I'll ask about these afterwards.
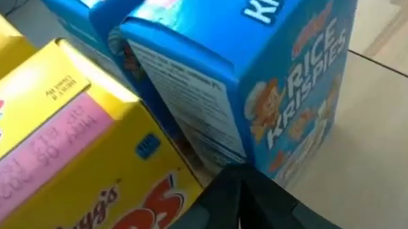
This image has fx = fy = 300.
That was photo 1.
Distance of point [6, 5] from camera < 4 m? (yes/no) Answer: Yes.
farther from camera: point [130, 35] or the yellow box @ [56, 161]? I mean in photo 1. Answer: Point [130, 35].
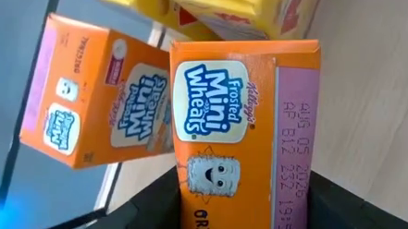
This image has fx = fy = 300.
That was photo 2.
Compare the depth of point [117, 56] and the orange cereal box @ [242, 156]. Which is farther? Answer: Point [117, 56].
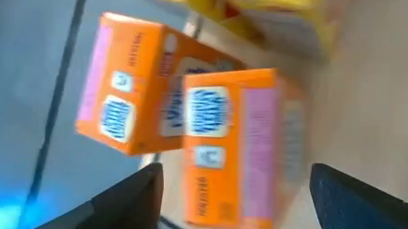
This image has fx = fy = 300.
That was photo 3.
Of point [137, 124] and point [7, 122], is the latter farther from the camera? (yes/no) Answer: Yes.
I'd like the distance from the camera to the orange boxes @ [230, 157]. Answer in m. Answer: 0.117 m.
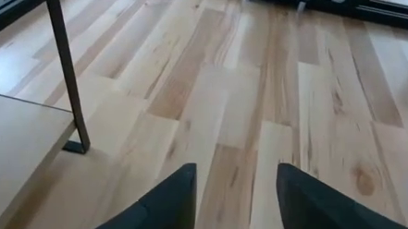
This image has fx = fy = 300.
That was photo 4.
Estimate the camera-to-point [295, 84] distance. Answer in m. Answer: 0.402 m.
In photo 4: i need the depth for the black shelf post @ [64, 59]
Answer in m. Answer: 0.216 m.
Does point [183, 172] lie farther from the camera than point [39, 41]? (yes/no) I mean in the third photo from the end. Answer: No.
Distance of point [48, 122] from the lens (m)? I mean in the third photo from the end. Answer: 0.153 m.
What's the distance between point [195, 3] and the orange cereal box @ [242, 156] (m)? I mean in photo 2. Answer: 0.074 m.
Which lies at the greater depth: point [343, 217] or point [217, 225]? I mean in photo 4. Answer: Point [217, 225].
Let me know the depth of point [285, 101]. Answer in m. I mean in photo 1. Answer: 0.095 m.
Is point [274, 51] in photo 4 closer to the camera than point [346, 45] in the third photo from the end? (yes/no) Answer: No.
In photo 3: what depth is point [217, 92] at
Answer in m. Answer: 0.120 m.
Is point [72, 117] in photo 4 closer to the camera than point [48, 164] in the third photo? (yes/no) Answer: Yes.
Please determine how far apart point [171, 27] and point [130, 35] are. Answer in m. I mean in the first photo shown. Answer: 0.014 m.
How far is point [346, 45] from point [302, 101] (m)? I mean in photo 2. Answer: 0.153 m.
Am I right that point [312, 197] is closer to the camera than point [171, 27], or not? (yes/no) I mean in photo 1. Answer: No.
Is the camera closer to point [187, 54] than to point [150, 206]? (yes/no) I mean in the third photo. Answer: No.
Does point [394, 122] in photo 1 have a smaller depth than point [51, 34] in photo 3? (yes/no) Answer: Yes.
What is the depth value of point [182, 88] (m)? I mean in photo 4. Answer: 0.371 m.
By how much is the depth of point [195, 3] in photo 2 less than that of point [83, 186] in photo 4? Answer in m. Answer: 0.134 m.
